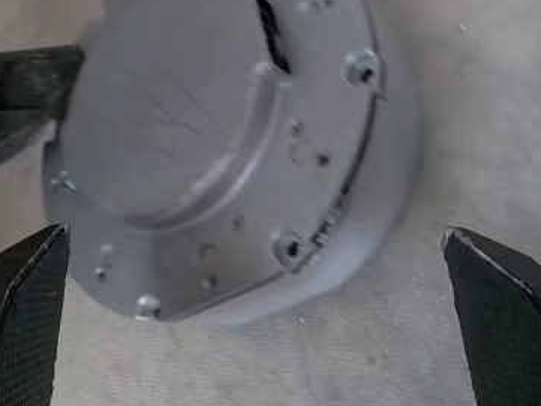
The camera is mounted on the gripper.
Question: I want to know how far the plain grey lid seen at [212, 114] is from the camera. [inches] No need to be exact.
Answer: 5 inches

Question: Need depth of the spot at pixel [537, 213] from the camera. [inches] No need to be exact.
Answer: 5 inches

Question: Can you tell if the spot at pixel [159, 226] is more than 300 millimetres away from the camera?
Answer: no

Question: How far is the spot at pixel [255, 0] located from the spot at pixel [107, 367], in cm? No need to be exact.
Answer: 11 centimetres

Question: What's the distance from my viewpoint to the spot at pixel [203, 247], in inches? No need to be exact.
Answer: 5 inches

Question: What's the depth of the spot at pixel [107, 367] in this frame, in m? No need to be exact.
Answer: 0.17 metres

